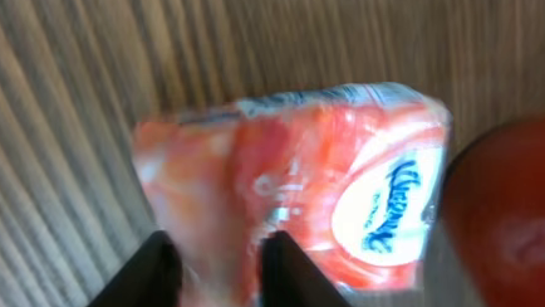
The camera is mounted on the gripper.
### Would you say the packet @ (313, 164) is less than 6 centimetres from the gripper's fingertips? Write 1 for yes and 0 for no.
1

